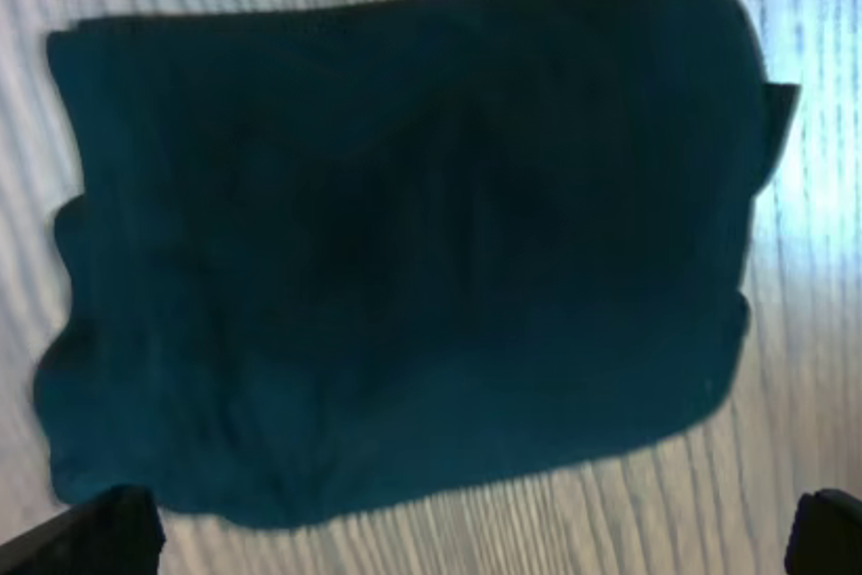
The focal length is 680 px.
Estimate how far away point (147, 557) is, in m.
0.09
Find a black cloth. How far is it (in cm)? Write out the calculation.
Location: (403, 231)
Edge pixels: (71, 282), (748, 229)
Size in the image = sqrt((748 - 71)**2 + (282 - 229)**2) = 679 px
Physical size ~ 18.4 cm
Distance from the camera = focal length * physical size / size in the image = 680 * 18.4 / 679 = 18.4 cm
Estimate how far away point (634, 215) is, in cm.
18.1
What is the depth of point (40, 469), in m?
0.23
